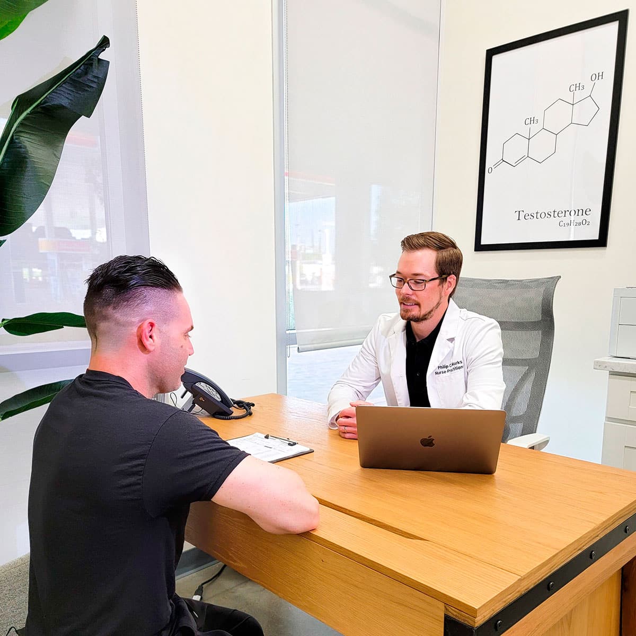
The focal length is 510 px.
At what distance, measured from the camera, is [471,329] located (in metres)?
1.84

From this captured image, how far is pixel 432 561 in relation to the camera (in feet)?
2.74

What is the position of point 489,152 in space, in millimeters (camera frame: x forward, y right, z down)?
(3191, 1081, -1037)

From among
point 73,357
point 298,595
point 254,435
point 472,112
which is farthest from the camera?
point 472,112

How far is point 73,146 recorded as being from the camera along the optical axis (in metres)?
1.93

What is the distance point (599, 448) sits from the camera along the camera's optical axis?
2820 mm

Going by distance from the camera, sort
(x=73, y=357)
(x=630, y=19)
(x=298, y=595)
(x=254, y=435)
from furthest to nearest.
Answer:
(x=630, y=19), (x=73, y=357), (x=254, y=435), (x=298, y=595)

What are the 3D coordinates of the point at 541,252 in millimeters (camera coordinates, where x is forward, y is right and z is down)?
(3004, 1321, -390)

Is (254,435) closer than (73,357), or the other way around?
(254,435)

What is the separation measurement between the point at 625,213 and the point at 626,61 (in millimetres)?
781

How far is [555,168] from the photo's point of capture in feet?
9.59

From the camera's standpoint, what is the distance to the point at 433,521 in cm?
98

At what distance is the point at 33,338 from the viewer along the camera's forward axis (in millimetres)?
1889

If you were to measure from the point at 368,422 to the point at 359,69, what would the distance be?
98.6 inches

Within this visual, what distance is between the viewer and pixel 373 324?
325cm

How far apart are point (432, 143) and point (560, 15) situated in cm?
99

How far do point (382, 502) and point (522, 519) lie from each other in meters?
0.27

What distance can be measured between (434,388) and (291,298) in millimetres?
1171

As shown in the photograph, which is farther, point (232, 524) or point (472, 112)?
point (472, 112)

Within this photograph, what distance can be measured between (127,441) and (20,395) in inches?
36.1

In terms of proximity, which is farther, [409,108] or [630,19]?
[409,108]

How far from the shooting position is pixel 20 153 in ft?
4.70

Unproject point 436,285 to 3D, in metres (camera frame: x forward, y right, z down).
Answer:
(1.84, 0.43, -0.12)
